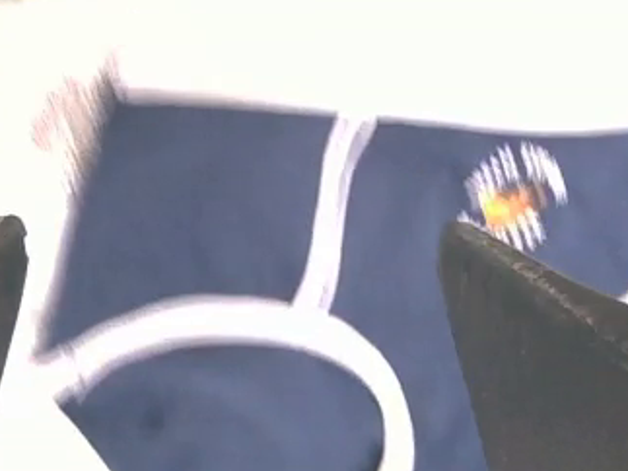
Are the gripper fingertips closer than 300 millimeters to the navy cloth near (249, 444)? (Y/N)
Y
